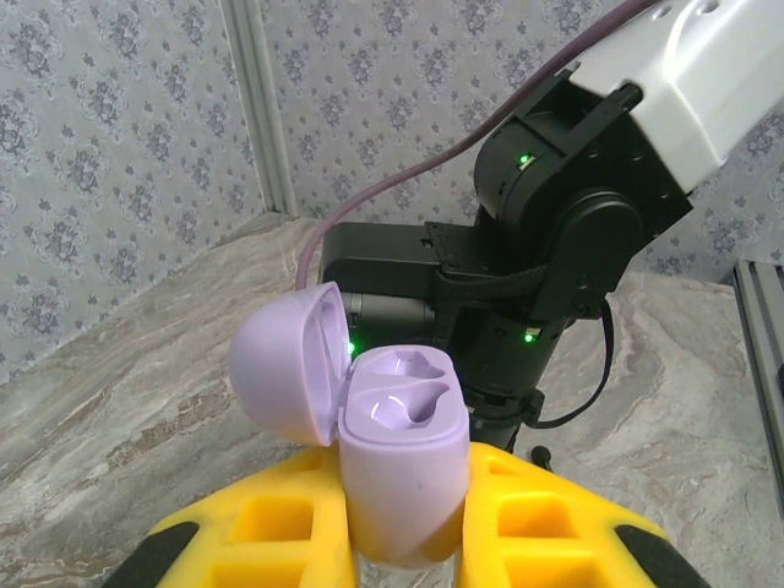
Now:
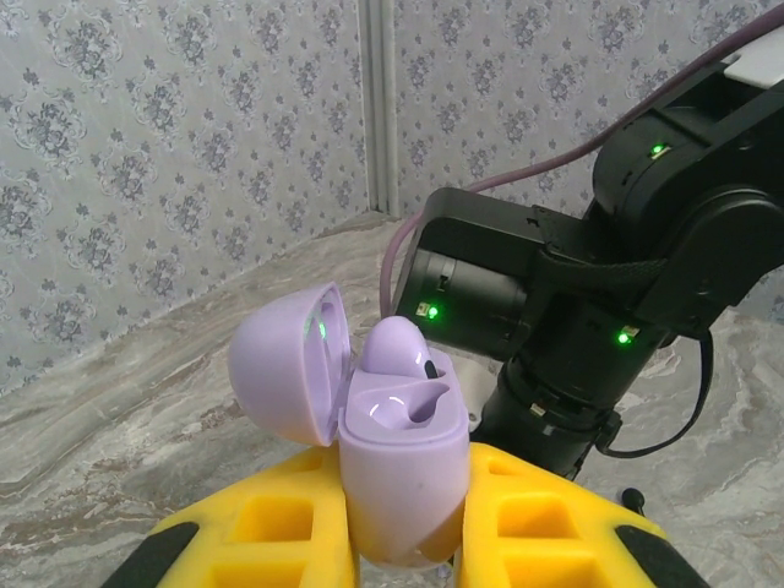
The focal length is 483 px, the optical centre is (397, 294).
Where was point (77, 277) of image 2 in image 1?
out of view
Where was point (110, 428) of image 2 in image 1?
[2, 489]
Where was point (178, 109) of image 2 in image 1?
[28, 129]
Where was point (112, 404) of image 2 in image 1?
[1, 463]
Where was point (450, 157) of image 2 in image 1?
[339, 149]
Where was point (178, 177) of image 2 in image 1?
[42, 202]
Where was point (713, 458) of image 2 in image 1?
[606, 404]
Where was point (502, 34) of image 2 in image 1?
[372, 23]
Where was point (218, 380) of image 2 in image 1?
[122, 414]
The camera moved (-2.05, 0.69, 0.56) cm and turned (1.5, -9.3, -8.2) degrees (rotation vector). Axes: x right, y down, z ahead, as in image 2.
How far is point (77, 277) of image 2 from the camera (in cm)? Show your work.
Match in image 1: out of view, so can't triangulate
Depth ≈ 52.4 cm
